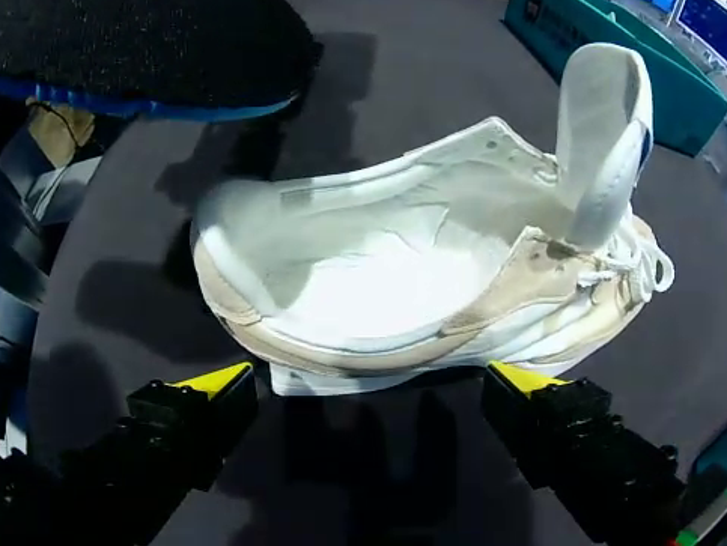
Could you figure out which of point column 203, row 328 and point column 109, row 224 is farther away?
It would be point column 109, row 224.
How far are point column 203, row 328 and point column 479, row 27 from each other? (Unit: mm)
Roughly 616 millimetres.
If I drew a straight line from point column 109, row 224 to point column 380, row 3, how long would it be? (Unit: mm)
Close to 606 millimetres.
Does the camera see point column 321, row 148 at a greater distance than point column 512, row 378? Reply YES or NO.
YES.
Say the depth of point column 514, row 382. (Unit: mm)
It's 91 millimetres away.
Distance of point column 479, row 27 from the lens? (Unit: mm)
Depth: 422 millimetres.
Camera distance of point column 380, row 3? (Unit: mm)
Approximately 464 millimetres.
